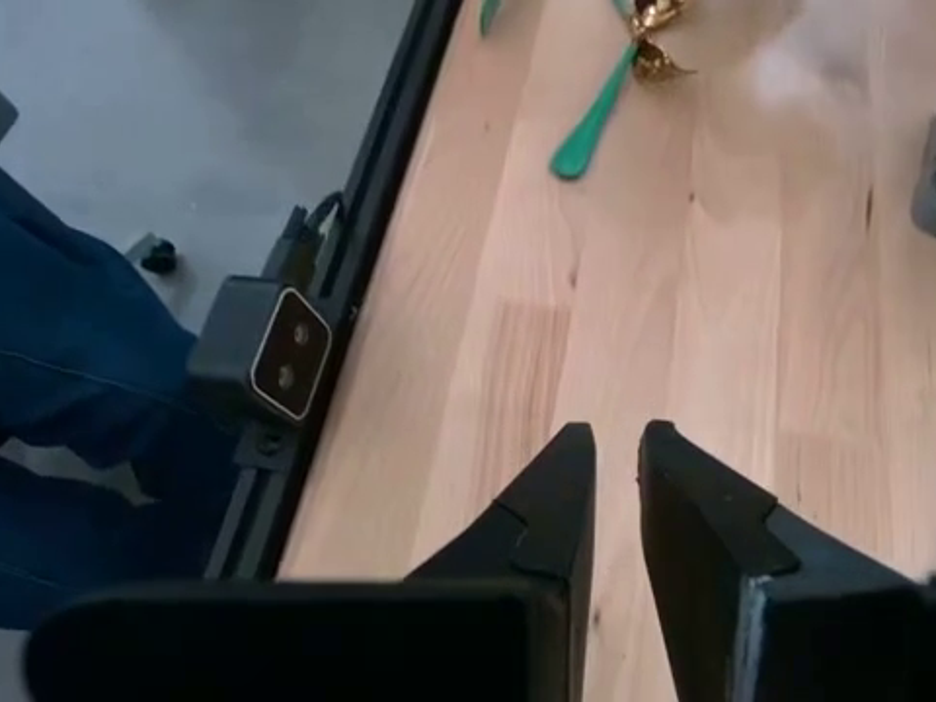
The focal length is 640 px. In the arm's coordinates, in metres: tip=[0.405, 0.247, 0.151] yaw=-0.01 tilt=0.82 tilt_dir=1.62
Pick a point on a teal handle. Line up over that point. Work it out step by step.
Teal handle: pixel (574, 155)
Going straight down, the gripper lands at: (609, 572)
Gap right in the image ≈ -0.012 m
Gap up in the image ≈ 0.204 m
Image right, in the arm's axes = (cos(yaw), sin(yaw)) = (cos(-0.01), sin(-0.01)) = (1.000, -0.010)
Image up, in the arm's axes = (-sin(yaw), cos(yaw)) = (0.010, 1.000)
Move = gap right × image right + gap up × image up = -0.012 × (1.000, -0.010) + 0.204 × (0.010, 1.000) = (-0.010, 0.204) m
New position = tip + move = (0.405, 0.247) + (-0.010, 0.204) = (0.395, 0.451) m
Length of the move = √((-0.010)² + 0.204²) = 0.204 m
Lined up to begin with (within 0.02 m)? 0.204 ≥ 0.02, so no
